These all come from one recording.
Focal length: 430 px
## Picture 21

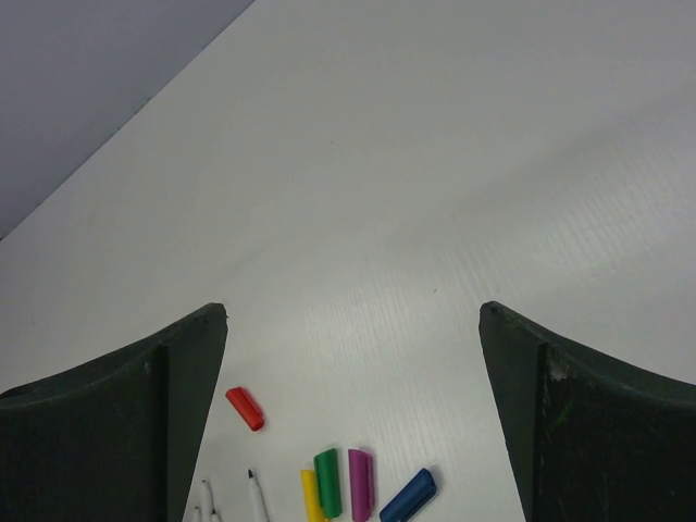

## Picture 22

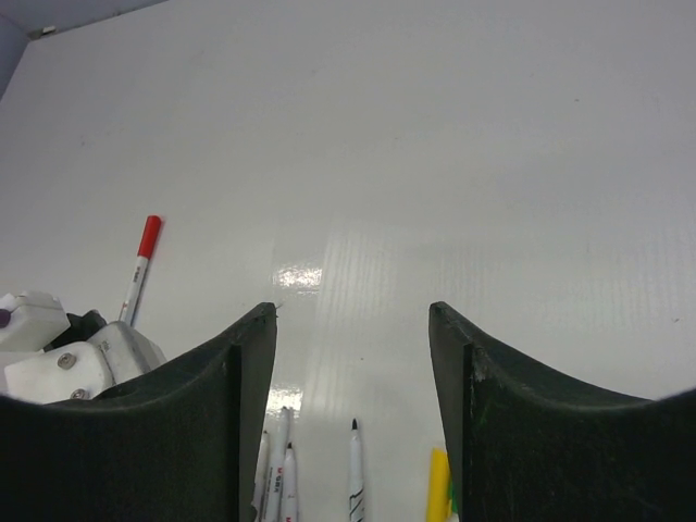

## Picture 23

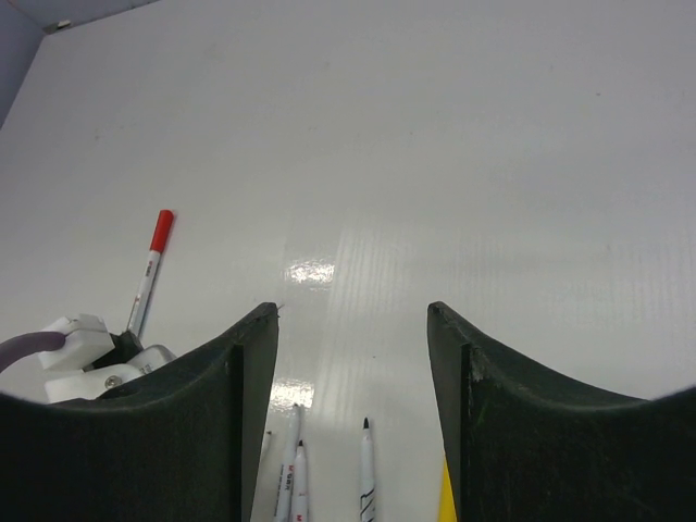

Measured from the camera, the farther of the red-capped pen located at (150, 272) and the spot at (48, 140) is the spot at (48, 140).
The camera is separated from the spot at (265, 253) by 353 millimetres.
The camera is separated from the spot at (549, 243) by 271 millimetres.
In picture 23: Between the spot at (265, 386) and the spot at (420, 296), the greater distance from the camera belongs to the spot at (420, 296).
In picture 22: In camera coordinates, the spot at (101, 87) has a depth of 540 millimetres.
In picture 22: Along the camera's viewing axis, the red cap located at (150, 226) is 402 millimetres out.
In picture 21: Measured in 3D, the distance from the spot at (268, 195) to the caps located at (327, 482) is 243 millimetres.
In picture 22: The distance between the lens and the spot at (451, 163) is 320 millimetres.
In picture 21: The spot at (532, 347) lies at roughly 106 millimetres from the camera.
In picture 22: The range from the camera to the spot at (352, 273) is 318 millimetres.
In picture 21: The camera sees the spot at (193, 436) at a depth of 118 millimetres.
